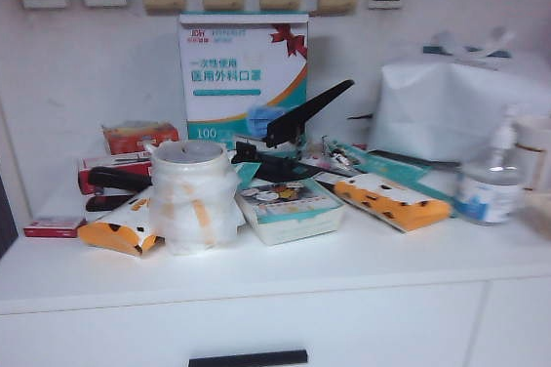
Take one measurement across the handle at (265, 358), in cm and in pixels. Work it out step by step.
Physical size ≈ 14.9 cm
Opposite edges: (188, 366), (307, 355)
Size in pixels = sqrt((307 - 188)^2 + (366 - 355)^2) = 120 px
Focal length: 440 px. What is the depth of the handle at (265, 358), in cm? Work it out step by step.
Depth = focal length * physical size / size in pixels = 440 * 14.9 / 120 = 54.6 cm
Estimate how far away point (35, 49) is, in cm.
98.6
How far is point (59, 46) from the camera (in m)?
0.989
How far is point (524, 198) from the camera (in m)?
0.624
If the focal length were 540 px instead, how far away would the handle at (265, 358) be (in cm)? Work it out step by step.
Depth = focal length * physical size / size in pixels = 540 * 14.9 / 120 = 67.0 cm
